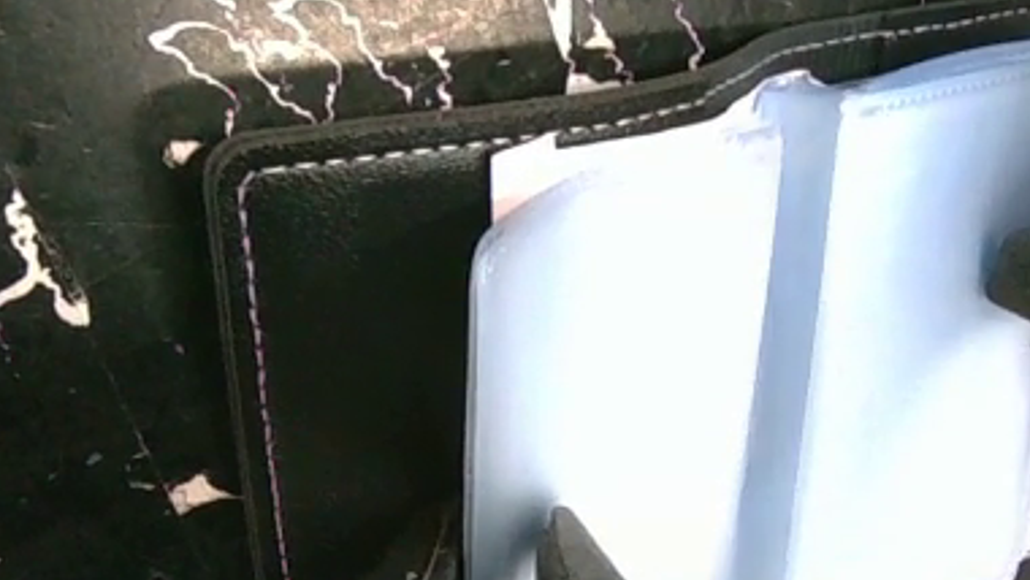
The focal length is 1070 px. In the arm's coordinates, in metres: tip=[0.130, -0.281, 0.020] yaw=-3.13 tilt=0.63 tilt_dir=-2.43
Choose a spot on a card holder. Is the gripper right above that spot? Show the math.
Card holder: at (348, 226)
Spot straight below the gripper: (498, 529)
Offset right in the image ≈ -0.018 m
Offset up in the image ≈ 0.046 m
Image right, in the arm's axes = (cos(yaw), sin(yaw)) = (cos(-3.13), sin(-3.13)) = (-1.000, -0.012)
Image up, in the arm's axes = (-sin(yaw), cos(yaw)) = (0.012, -1.000)
Move = offset right × image right + offset up × image up = -0.018 × (-1.000, -0.012) + 0.046 × (0.012, -1.000) = (0.019, -0.046) m
New position = tip + move = (0.130, -0.281) + (0.019, -0.046) = (0.149, -0.327) m
Distance to move = √(0.019² + (-0.046)²) = 0.050 m
Lined up (within 0.02 m)? 0.050 ≥ 0.02, so no
